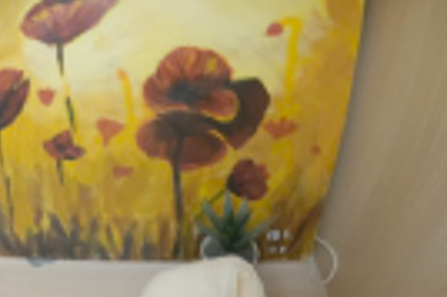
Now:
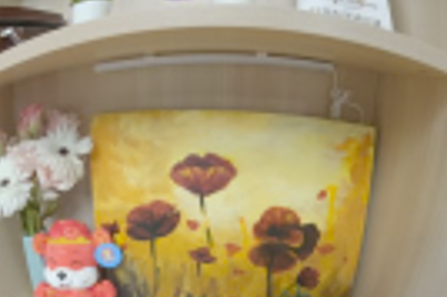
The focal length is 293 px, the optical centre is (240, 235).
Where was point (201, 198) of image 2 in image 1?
[59, 49]
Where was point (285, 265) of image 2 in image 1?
[204, 155]
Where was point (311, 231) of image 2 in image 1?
[254, 93]
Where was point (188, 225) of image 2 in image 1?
[40, 98]
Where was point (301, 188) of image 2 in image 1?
[237, 18]
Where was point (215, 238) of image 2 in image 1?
[79, 113]
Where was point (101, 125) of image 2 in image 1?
out of view
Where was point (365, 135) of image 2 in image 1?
out of view
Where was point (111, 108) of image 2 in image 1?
out of view
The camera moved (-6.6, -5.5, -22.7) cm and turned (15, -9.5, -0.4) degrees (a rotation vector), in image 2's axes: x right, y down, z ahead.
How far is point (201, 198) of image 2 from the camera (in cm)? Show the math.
Match in image 1: (59, 49)
Lens distortion: too large to triangulate
Estimated depth ≈ 47.7 cm
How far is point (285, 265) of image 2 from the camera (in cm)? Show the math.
Match in image 1: (204, 155)
Lens distortion: small
Without the rotation = (204, 155) rotated by (-15, 9.5, 0.4) degrees = (254, 234)
Disparity in x = 254 - 285 = -31 px
Pixels from centre = 254 - 240 = 14 px
Depth = (focal length × move right - pixels from centre × move ahead) / disparity = (293 × (-6.6) - 14 × (-22.7)) / (-31) = (-1933.8 - (-317.8)) / (-31) = -1616 / (-31) = 52.1 cm
